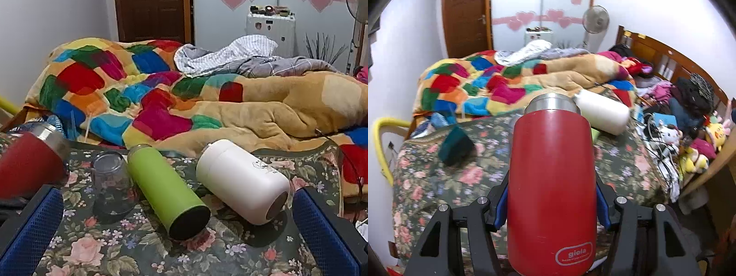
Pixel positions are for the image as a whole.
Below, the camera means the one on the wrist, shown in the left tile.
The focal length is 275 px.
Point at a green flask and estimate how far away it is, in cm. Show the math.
Location: (166, 192)
Edge pixels: (148, 202), (183, 179)
Size in the image = √((183 − 148)² + (202 − 179)²) = 42 px
True size ≈ 6.1 cm
Distance from the camera = focal length × true size / size in the image = 275 × 6.1 / 42 = 39.9 cm
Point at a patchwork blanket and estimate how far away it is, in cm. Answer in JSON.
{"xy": [184, 103], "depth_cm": 89.5}
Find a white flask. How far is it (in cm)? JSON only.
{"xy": [241, 187], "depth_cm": 35.3}
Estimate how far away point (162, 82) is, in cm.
99.3
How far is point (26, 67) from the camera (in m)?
1.70
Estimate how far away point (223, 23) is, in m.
2.15
